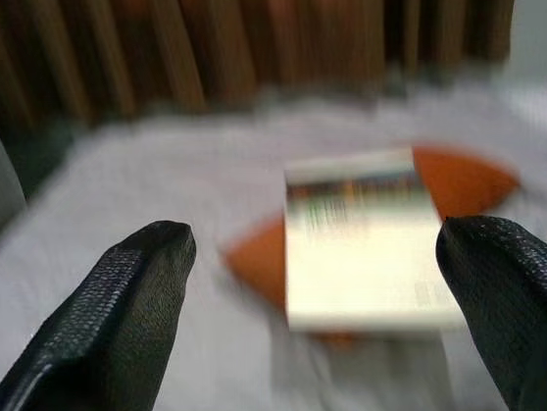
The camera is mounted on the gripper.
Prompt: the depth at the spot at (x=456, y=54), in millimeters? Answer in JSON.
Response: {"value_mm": 1108}

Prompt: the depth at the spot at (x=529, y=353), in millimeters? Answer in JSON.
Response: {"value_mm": 66}

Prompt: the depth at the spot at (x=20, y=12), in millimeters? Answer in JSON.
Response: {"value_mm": 1009}

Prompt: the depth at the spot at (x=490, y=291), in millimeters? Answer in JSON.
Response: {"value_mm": 77}

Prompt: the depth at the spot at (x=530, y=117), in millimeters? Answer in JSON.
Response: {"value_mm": 911}

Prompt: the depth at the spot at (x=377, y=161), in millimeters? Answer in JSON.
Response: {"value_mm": 585}

